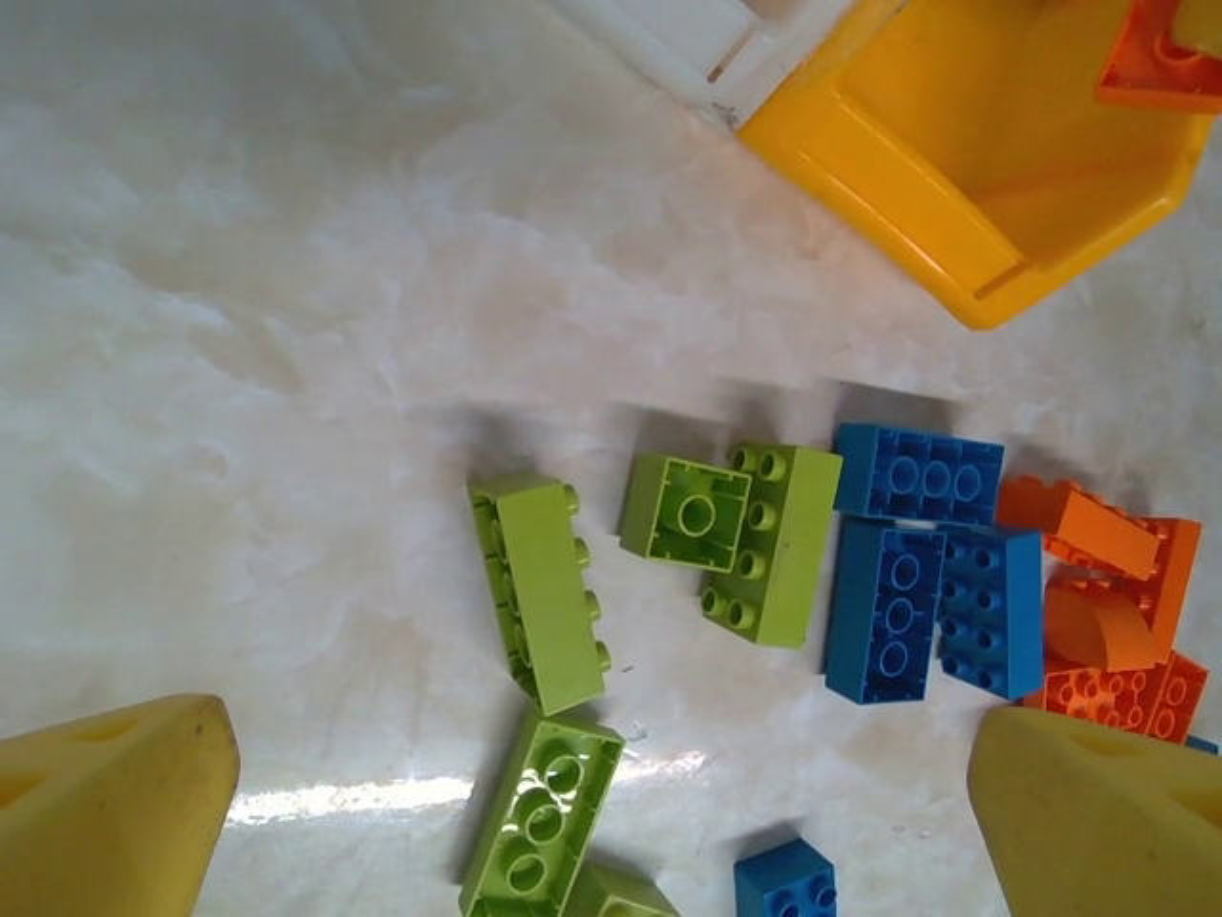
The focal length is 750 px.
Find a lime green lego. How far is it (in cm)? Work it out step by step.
Pixel: (760, 602)
Edges: (749, 638), (790, 445)
Apparent size = √((790 − 749)² + (638 − 445)²) = 197 px
True size ≈ 6.2 cm
Depth = focal length × true size ÷ apparent size = 750 × 6.2 ÷ 197 = 23.6 cm
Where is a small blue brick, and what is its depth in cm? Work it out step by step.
Pixel: (888, 568)
Edges: (874, 702), (893, 525)
Apparent size = √((893 − 874)² + (702 − 525)²) = 178 px
True size ≈ 6.4 cm
Depth = focal length × true size ÷ apparent size = 750 × 6.4 ÷ 178 = 27.0 cm
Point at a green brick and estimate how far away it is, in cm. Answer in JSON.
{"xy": [537, 831], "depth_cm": 23.4}
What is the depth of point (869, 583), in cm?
26.5
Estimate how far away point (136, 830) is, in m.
0.076
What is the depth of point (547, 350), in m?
0.232
